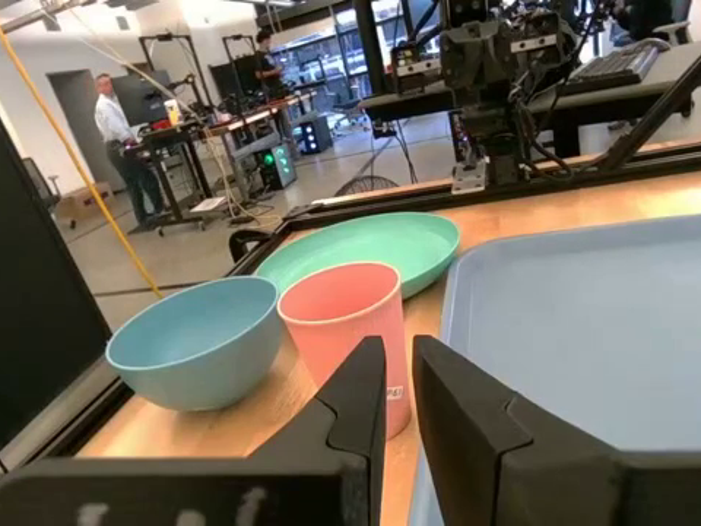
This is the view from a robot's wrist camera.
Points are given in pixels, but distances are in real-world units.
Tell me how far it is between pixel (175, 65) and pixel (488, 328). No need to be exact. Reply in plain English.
A string stretched from pixel (175, 65) to pixel (488, 328) would measure 5.1 metres.
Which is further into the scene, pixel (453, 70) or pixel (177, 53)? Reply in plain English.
Checking pixel (453, 70) against pixel (177, 53), the farther from the camera turns out to be pixel (177, 53).
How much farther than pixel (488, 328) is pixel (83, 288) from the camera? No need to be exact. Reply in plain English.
Behind pixel (488, 328), at a greater camera distance, sits pixel (83, 288), by 1.9 metres.
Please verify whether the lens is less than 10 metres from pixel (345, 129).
yes
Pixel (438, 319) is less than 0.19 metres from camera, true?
no
